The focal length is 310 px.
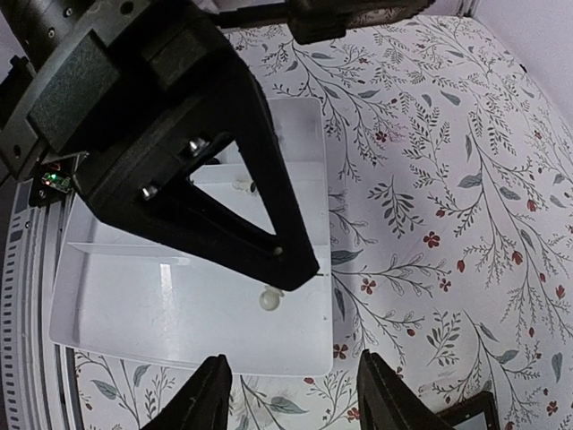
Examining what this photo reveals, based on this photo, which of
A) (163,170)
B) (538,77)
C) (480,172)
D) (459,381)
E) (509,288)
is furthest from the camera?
(538,77)

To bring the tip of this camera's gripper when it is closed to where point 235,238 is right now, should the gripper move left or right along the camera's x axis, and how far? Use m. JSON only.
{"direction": "left", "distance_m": 0.019}

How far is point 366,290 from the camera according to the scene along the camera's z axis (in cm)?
25.7

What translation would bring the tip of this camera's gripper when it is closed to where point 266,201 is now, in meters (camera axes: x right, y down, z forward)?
(-0.008, -0.056, 0.002)

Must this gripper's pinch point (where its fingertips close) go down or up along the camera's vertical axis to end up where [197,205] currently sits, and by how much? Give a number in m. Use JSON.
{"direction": "up", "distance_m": 0.055}

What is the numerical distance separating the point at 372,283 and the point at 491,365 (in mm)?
146

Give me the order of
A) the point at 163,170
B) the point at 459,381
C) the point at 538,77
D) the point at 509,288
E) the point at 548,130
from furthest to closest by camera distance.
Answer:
the point at 538,77 → the point at 548,130 → the point at 509,288 → the point at 459,381 → the point at 163,170

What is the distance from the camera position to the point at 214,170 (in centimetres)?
30.3

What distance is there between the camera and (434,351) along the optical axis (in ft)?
0.752

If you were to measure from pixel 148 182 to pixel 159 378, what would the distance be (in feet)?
0.754

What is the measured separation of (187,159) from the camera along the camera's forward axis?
84mm

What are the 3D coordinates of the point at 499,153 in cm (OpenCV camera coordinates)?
(25.9, -7.3, 30.9)

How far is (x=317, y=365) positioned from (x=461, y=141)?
294mm

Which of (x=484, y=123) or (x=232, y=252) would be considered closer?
(x=232, y=252)

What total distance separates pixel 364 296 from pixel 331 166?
0.136 meters

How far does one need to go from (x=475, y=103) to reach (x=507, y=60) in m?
0.173

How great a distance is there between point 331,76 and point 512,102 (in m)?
0.275

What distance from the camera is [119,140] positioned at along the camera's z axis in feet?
0.251

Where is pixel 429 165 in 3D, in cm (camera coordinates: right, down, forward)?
(15.4, -5.2, 30.6)

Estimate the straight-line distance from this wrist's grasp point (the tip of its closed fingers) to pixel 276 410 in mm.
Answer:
169

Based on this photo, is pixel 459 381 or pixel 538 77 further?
pixel 538 77

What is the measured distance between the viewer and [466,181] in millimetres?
296

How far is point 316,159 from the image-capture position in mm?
314

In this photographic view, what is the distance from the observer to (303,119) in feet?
1.089

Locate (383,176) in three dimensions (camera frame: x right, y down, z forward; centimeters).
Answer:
(9.9, -3.8, 30.4)

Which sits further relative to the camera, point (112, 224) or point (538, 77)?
point (538, 77)

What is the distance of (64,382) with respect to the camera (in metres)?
0.226
